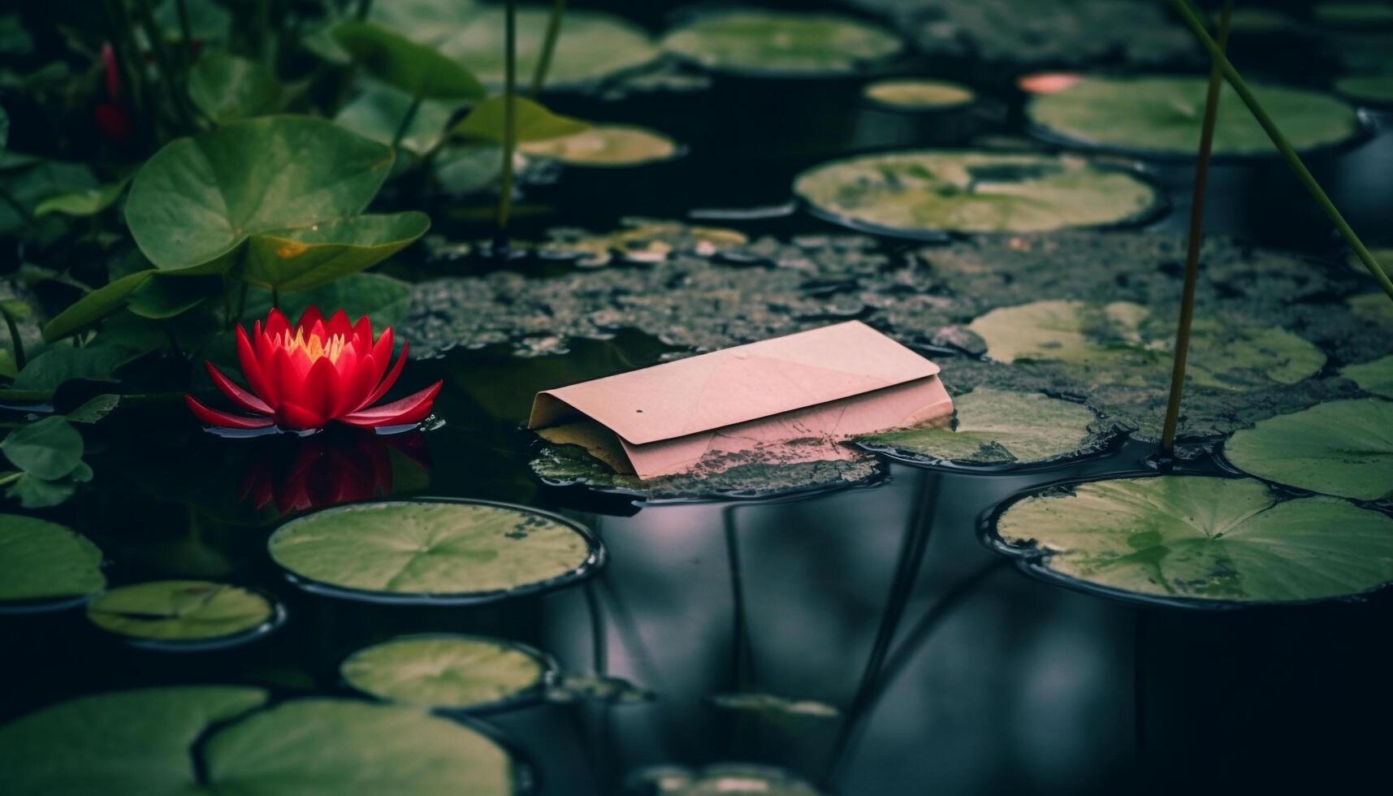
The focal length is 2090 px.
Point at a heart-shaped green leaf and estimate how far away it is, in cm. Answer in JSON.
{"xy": [248, 188], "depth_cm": 106.6}
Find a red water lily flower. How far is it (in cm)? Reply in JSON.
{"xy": [315, 377], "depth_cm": 98.7}
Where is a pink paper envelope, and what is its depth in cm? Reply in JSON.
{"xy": [750, 400], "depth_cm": 99.7}
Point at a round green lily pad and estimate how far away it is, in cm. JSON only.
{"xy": [971, 192], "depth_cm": 134.6}
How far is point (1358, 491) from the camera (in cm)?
95.8
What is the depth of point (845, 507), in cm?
96.0
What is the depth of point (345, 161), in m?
1.080
